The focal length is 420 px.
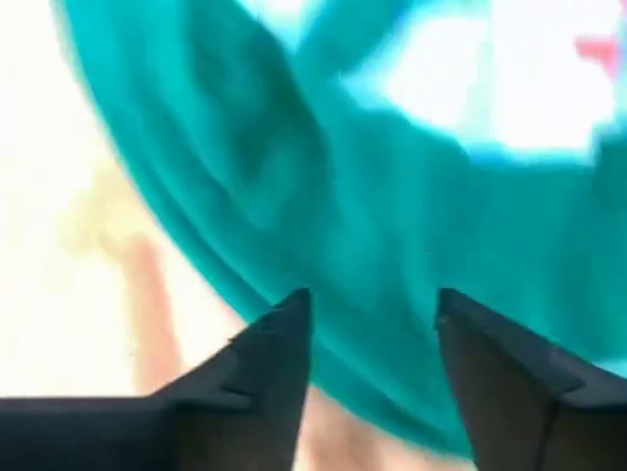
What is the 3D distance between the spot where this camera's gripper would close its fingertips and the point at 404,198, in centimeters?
9.3

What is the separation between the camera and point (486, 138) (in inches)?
7.77

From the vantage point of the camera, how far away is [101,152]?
0.23 m

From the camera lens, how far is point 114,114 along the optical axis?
0.689 feet

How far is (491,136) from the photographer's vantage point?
198mm

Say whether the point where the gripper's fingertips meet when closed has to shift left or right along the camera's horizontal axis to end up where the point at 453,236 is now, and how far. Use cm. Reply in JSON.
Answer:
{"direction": "right", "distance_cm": 4.7}

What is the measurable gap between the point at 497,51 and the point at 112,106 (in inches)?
7.62

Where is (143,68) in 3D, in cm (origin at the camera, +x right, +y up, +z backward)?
(-8.2, 8.0, -20.9)

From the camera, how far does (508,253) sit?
0.19 meters

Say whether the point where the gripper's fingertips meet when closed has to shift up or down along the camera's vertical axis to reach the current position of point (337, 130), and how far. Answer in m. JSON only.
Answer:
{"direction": "up", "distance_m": 0.068}

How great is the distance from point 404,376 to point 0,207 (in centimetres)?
21.7

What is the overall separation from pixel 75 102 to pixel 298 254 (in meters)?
0.15

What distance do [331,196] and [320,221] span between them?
0.01 m

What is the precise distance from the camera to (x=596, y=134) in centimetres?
19.6

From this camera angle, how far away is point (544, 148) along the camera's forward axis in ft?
0.64

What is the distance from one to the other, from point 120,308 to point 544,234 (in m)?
0.20

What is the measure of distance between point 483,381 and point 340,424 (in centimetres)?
12.3

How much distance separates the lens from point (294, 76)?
20.4 cm

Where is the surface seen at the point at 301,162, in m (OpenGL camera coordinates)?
(-0.005, 0.034, -0.201)

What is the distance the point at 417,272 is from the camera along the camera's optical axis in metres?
0.19

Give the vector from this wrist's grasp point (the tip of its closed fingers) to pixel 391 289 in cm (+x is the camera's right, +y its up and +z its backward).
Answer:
(1.7, -0.5, -8.0)

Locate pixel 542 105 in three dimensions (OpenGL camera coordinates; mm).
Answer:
(114, 65, -203)
